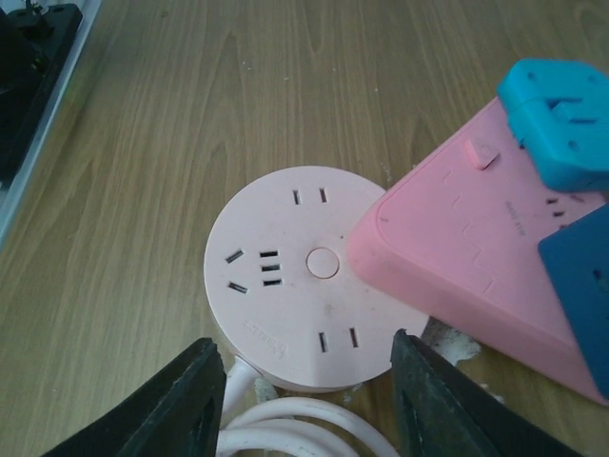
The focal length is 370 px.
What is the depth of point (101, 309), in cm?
20.1
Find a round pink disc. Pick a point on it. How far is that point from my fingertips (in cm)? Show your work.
Where the fingertips would meet: at (307, 358), depth ≈ 9.6 cm
Round pink disc: at (290, 295), depth ≈ 15.2 cm
Ahead = object depth − fingertip depth = 15.2 − 9.6 = 5.6 cm
Right of the fingertips ≈ -0.7 cm
Down from the fingertips ≈ -0.6 cm
Total distance = √(ahead² + right² + down²) = √(5.6² + (-0.7)² + (-0.6)²) = 5.7 cm
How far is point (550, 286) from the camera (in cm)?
13.9
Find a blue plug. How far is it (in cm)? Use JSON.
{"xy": [582, 286], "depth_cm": 12.5}
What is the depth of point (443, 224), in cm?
14.4
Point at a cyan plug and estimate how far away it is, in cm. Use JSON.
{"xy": [561, 119], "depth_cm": 16.1}
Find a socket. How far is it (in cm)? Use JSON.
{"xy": [466, 271], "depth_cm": 13.6}
